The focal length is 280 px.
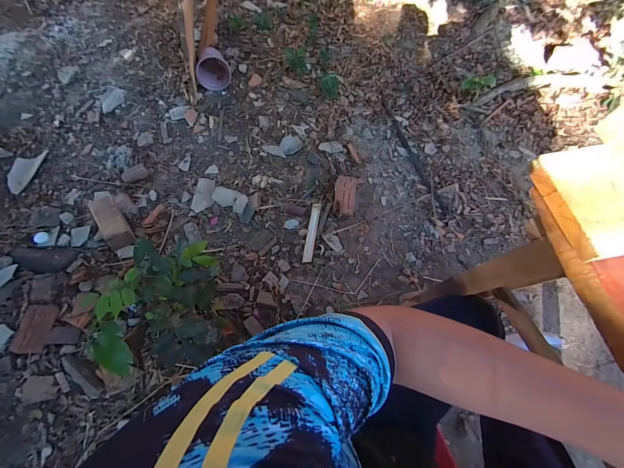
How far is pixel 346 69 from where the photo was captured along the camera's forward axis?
1.589 metres

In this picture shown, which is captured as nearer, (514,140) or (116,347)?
(116,347)

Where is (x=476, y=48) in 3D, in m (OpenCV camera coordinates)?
(1.008, -1.133, 1.692)

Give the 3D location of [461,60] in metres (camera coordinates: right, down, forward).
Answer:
(0.882, -1.024, 1.633)

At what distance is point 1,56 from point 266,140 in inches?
59.91

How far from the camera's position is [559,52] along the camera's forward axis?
165.0 centimetres

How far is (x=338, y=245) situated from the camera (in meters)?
1.187

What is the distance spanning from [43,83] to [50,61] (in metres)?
0.174

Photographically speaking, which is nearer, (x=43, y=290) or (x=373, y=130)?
(x=43, y=290)

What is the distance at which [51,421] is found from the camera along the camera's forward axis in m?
0.934

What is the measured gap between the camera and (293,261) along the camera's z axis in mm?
1181

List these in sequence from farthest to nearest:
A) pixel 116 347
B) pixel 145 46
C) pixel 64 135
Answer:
1. pixel 145 46
2. pixel 64 135
3. pixel 116 347

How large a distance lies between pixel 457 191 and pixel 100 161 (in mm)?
1695

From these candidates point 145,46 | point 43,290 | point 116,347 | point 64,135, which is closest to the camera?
point 116,347

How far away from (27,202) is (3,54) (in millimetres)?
975

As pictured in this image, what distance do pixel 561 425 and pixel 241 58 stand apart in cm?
189.8

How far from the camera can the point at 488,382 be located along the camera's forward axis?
244mm

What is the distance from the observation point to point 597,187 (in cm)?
27.5

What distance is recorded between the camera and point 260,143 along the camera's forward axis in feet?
4.562

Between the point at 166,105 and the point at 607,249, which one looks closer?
the point at 607,249

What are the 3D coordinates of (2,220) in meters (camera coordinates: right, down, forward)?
(-1.293, -0.058, 1.156)

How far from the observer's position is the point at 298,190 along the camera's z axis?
1.291 m

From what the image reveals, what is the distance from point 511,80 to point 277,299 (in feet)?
5.647
